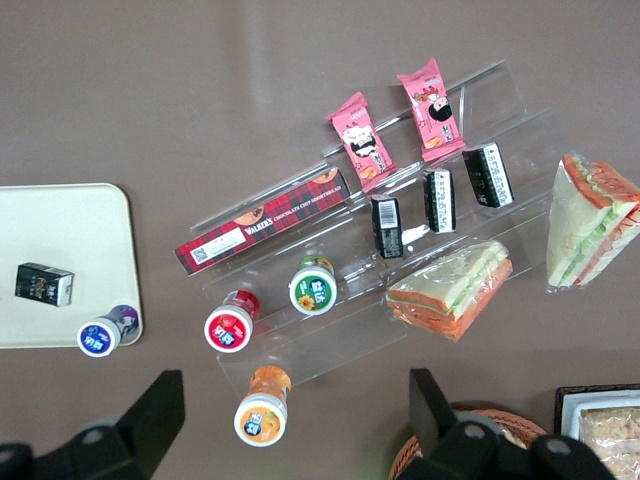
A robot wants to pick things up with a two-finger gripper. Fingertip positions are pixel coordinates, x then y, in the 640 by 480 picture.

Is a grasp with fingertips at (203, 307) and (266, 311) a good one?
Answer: Yes

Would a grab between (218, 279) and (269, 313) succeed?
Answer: No

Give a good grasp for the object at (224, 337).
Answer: [[208, 305], [259, 337]]

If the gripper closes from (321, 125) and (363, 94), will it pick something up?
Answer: No

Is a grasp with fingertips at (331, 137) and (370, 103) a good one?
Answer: Yes

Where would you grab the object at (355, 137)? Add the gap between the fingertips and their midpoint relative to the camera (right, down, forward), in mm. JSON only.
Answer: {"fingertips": [[332, 137], [373, 119]], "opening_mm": 63, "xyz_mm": [40, -158, 543]}

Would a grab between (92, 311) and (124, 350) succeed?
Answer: Yes

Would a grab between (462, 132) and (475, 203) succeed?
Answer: No

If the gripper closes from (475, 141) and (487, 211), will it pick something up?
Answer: Yes

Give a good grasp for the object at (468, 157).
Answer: [[458, 165], [513, 181]]

